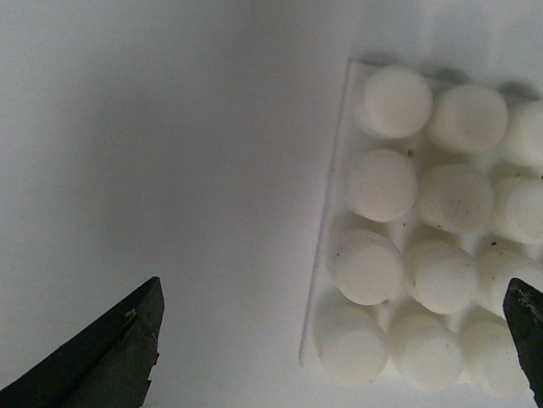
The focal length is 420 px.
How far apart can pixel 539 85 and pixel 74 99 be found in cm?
19.7

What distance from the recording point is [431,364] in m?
0.15

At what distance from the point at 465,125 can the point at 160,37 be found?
0.403 feet

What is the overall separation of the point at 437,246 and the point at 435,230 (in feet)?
0.04

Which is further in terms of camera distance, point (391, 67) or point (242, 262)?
point (242, 262)

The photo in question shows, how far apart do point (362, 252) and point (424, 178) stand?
0.133 feet

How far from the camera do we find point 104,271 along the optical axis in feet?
0.55

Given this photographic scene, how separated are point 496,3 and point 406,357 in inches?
6.08

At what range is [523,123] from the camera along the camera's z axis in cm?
15.6

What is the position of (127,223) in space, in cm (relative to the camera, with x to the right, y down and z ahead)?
(-5.7, 0.8, 16.7)

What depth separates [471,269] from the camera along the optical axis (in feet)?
0.50

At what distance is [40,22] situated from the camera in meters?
0.16

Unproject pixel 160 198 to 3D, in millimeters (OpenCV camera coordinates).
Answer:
(-44, -2, 167)

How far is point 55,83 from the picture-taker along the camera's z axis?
161 mm

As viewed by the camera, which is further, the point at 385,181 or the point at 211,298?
the point at 211,298

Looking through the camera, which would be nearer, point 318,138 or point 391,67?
point 391,67

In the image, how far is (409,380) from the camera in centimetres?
15.7

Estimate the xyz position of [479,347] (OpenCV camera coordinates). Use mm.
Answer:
(83, 57, 161)

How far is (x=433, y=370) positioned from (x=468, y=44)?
0.14m

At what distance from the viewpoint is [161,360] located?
0.17m

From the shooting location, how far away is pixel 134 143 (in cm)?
16.5
